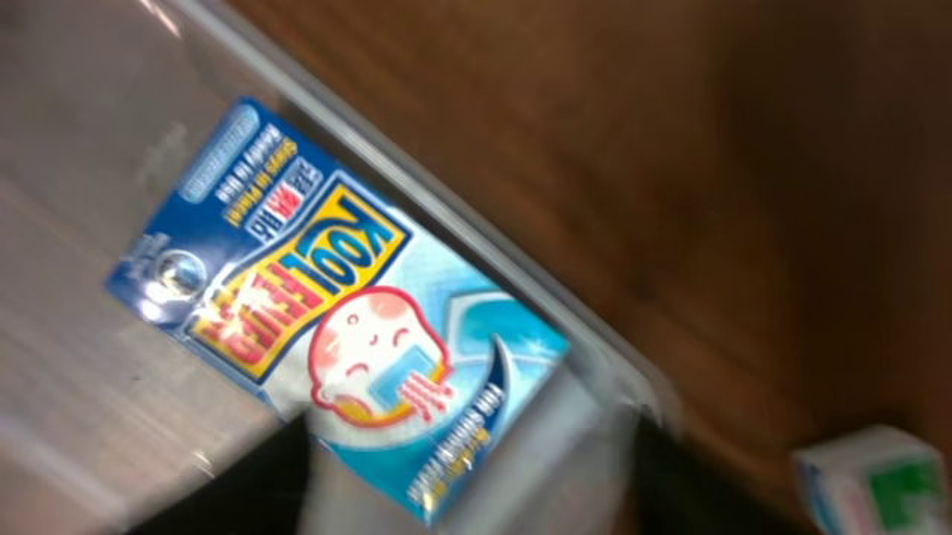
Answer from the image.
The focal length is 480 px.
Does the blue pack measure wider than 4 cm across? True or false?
True

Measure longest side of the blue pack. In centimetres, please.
17.0 cm

